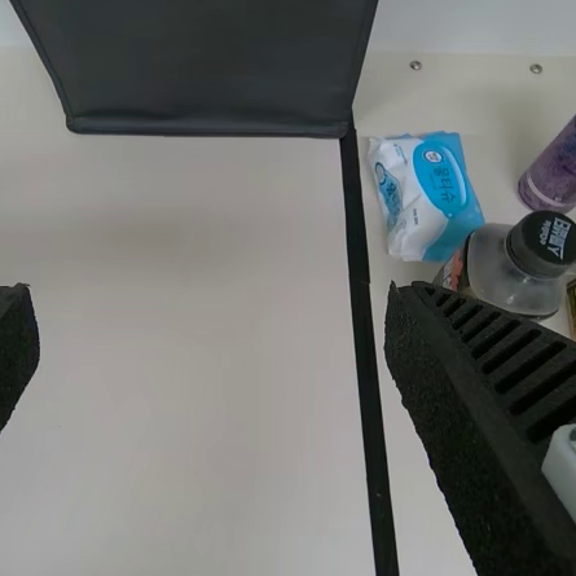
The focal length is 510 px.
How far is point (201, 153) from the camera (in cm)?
52.9
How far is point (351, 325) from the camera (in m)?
0.45
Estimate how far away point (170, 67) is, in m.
0.47
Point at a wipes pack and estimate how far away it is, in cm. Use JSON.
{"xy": [430, 203], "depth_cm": 44.9}
